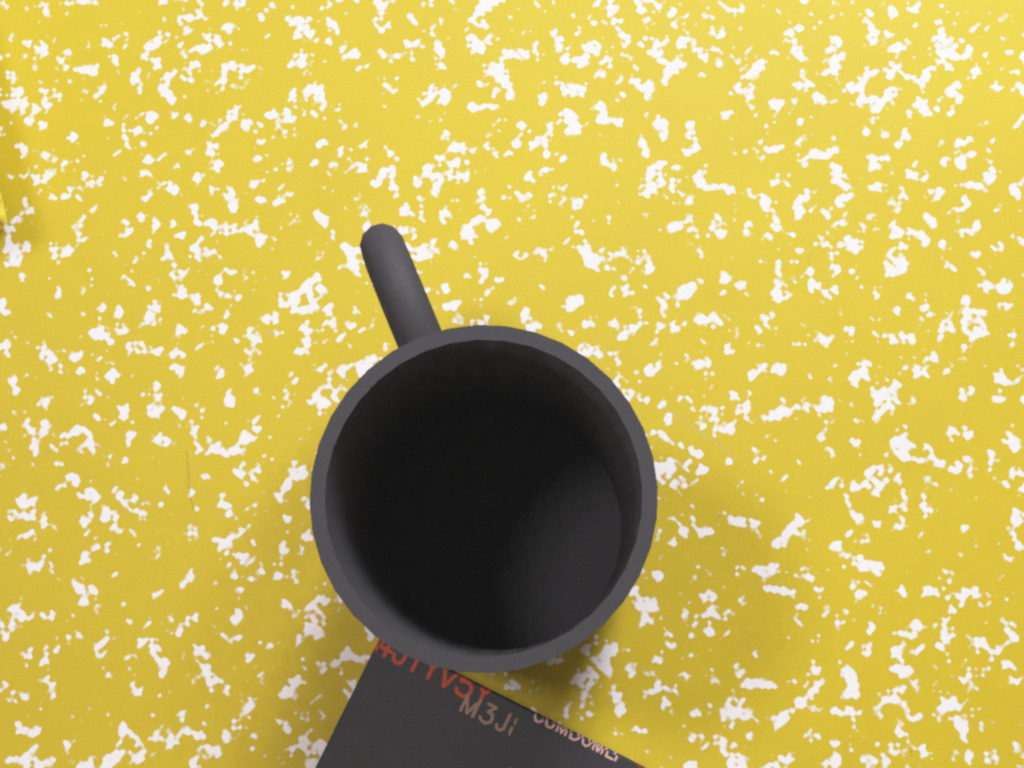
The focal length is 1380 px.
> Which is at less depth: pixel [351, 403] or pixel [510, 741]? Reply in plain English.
Pixel [351, 403] is closer.
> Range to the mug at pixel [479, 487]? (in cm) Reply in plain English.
35.7 cm or so.
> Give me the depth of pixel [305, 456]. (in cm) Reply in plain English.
About 36.4 cm from the camera.
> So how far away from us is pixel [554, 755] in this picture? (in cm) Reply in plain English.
33.8 cm, roughly.
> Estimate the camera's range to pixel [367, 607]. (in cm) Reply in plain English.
About 26.5 cm from the camera.
